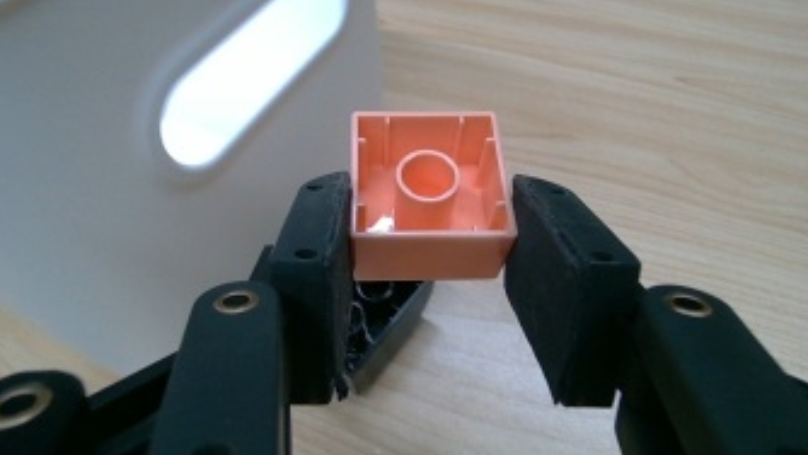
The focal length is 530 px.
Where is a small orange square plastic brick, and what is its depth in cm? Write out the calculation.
Pixel: (422, 219)
Edges: (434, 114), (434, 277)
Apparent span = 277 - 114 = 163 px
Physical span ≈ 3.5 cm
Depth = focal length × physical span / apparent span = 530 × 3.5 / 163 = 11.4 cm
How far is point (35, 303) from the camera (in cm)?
13.5
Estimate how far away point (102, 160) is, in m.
0.115
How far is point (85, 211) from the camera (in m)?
0.118
